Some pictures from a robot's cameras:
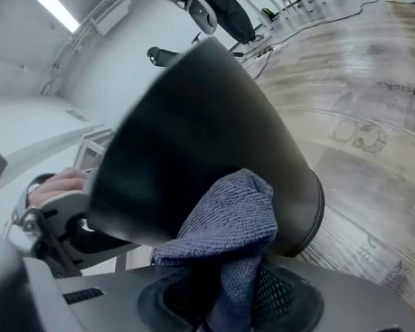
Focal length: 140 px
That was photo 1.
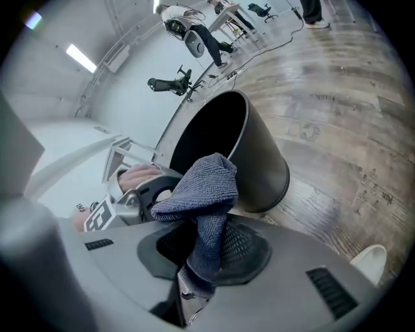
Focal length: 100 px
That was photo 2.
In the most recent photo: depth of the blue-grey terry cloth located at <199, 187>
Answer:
0.07 m.
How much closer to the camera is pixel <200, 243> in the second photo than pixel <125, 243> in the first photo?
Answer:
0.06 m.
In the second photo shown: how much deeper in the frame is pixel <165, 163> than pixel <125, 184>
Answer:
1.36 m.
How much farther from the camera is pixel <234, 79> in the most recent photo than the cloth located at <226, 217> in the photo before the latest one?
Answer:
0.68 m.
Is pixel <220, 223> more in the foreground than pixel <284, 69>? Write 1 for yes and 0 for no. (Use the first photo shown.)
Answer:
1
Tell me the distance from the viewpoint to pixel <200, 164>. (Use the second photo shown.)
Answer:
0.08 m.
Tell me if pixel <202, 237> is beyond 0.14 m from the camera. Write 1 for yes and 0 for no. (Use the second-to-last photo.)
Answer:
0
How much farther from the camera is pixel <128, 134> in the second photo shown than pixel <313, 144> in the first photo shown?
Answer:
2.53 m.
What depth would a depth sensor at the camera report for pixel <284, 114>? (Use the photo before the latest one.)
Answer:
0.36 m.
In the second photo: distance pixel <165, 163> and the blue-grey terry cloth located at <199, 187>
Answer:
1.56 m.
